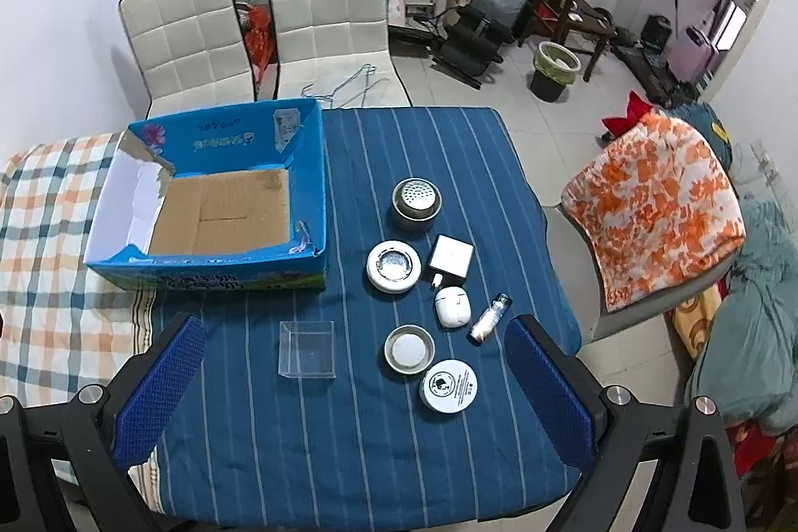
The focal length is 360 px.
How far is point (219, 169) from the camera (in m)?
0.57
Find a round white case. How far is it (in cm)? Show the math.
Pixel: (393, 266)
Endpoints: (366, 267), (421, 267)
Apparent span = 421 - 366 = 55 px
Real span ≈ 7.5 cm
Depth = focal length · real span / apparent span = 360 · 7.5 / 55 = 49.1 cm
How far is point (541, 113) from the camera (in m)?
1.64
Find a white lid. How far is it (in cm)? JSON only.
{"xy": [448, 386], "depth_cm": 38.4}
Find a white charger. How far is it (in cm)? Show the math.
Pixel: (451, 255)
Endpoints: (440, 287), (456, 239)
Apparent span = √((456 - 440)² + (287 - 239)²) = 51 px
Real span ≈ 7.0 cm
Depth = focal length · real span / apparent span = 360 · 7.0 / 51 = 49.4 cm
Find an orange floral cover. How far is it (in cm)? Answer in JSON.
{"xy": [656, 200], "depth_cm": 57.7}
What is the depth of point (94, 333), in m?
0.44
